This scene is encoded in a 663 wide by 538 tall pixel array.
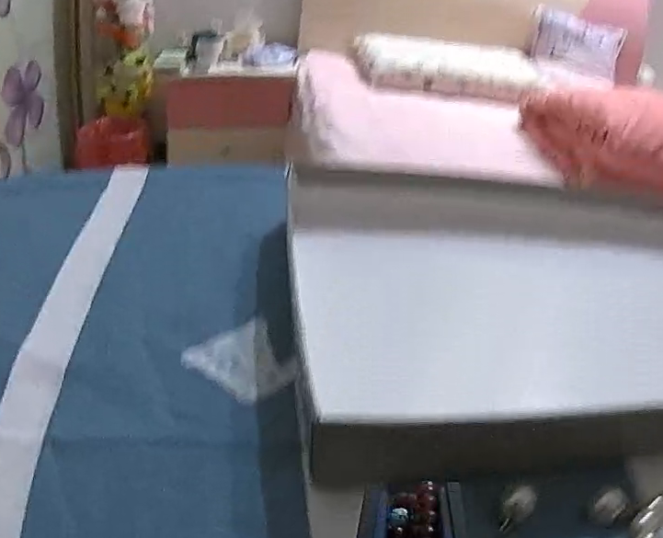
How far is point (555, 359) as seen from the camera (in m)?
0.250

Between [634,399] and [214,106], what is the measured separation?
71.92 inches

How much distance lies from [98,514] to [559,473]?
0.546ft

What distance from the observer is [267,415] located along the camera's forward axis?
0.210 metres

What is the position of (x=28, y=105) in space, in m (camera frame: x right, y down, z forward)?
(-0.973, -0.551, 1.583)

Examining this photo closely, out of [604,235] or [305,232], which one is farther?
[604,235]

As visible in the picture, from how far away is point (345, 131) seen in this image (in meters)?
1.390

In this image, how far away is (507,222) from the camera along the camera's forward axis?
1.158 feet

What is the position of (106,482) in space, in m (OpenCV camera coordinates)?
(-0.081, 0.070, 0.177)

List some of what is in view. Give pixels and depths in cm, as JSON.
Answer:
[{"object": "empty grey tray", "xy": [580, 440], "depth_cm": 18.0}]

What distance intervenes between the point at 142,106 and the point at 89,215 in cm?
176.5

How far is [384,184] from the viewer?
0.343m

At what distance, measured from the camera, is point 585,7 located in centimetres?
203.1

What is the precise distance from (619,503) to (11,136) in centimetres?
174.9

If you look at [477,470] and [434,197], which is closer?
[477,470]

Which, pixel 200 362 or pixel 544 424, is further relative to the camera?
pixel 200 362

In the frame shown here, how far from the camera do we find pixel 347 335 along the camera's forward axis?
0.253 meters

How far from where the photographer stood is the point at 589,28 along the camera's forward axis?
6.540 ft
